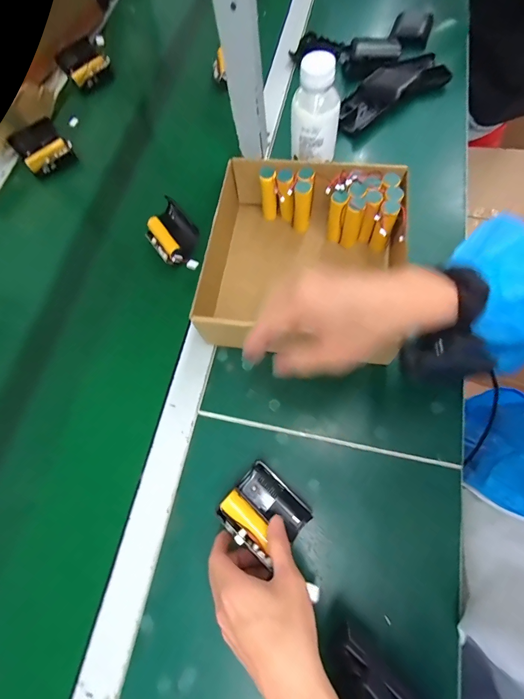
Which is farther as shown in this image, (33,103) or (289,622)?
(33,103)

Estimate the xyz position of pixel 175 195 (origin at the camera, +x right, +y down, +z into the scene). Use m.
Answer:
(-0.256, -0.454, 0.978)

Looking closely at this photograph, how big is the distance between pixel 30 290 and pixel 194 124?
1.985 ft

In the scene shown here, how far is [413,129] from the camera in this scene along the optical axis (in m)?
0.55

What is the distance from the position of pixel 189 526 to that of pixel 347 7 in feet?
3.95

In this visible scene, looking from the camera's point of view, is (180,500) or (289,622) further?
(180,500)

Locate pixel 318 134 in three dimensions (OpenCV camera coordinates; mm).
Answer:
(74, -282, 434)

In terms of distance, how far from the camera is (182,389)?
41.0 cm

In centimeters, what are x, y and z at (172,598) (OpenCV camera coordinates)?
(-9.0, 25.0, 33.1)

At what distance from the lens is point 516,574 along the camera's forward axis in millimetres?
244

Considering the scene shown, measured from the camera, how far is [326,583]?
1.068ft

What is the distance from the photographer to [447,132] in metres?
0.55

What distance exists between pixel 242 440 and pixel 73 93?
0.76 m

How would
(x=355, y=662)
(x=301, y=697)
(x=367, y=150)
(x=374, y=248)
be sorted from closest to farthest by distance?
1. (x=301, y=697)
2. (x=355, y=662)
3. (x=374, y=248)
4. (x=367, y=150)

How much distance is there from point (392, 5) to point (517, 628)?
112.1cm

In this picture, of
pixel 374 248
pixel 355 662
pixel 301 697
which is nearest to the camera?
pixel 301 697

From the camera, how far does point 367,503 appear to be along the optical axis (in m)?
0.36

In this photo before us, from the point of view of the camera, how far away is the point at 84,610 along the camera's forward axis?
55.6 centimetres

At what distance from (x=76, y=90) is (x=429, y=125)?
665mm

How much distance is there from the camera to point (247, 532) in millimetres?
318

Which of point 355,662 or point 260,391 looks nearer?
point 355,662

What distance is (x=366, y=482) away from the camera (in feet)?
1.19

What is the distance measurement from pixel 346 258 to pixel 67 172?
0.54m
